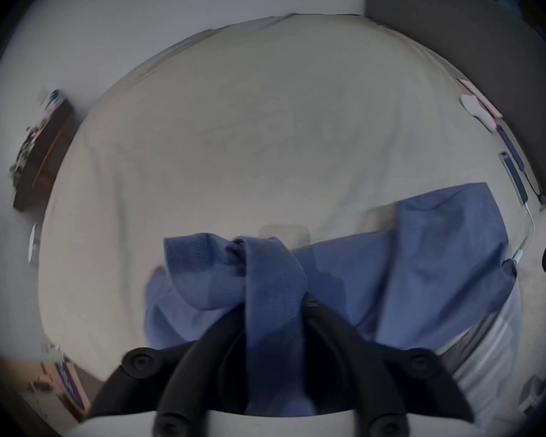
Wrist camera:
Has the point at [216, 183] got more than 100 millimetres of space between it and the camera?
yes
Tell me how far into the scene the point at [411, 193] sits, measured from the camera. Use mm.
Its depth is about 164 millimetres.
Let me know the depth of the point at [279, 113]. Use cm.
22.9 centimetres or so.
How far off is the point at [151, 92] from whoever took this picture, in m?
It's about 0.354 metres away.
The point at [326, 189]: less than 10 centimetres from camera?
no
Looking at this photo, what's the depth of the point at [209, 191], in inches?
Roughly 7.7 inches.
